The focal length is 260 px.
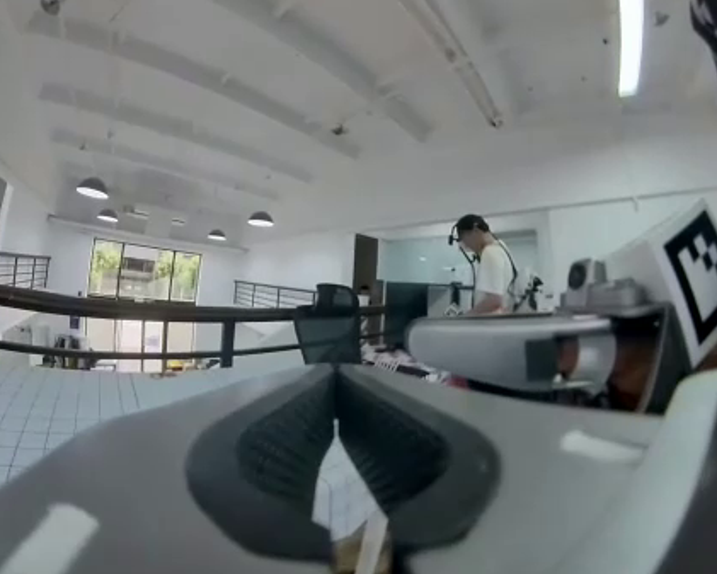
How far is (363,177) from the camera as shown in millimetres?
4181

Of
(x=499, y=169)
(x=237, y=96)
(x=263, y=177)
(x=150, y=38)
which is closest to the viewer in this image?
(x=150, y=38)

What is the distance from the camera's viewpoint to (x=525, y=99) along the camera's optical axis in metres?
2.34

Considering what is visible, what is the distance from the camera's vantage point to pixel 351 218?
14.060 ft

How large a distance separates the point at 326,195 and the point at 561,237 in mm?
3862

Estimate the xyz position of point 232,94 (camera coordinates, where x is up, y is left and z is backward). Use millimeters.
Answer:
(2338, 1529, -2362)

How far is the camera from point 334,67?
206.1 centimetres

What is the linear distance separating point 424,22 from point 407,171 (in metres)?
2.33

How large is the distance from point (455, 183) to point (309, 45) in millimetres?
2544

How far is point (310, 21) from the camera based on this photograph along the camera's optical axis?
1553 millimetres

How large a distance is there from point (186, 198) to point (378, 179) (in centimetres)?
421.4

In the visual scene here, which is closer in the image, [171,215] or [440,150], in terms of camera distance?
[440,150]

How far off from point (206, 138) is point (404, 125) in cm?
305.2

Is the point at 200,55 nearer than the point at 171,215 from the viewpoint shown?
Yes

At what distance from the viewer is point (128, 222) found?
408.7 cm

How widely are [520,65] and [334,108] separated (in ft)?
7.53

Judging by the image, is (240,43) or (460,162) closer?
(240,43)

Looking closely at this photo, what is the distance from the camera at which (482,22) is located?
1.41m

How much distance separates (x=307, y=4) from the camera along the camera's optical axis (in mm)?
1359

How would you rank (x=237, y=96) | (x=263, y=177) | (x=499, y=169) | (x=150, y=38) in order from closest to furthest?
(x=150, y=38) < (x=237, y=96) < (x=499, y=169) < (x=263, y=177)

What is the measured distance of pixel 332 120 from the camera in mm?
3156

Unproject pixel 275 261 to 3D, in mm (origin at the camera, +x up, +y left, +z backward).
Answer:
(518, 1781, -5298)

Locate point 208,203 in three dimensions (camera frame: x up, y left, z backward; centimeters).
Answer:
(182.9, 342.2, -504.5)
